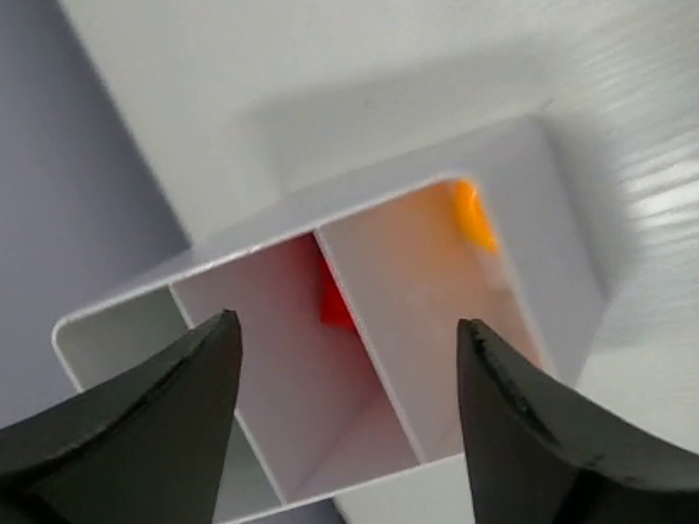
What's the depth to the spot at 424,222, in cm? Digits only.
25.9

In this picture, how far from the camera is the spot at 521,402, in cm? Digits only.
9.5

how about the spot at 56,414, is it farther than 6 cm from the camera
yes

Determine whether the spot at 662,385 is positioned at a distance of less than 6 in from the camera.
no

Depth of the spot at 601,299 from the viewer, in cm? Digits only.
26.4

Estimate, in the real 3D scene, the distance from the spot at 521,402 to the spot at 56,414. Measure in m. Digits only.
0.065

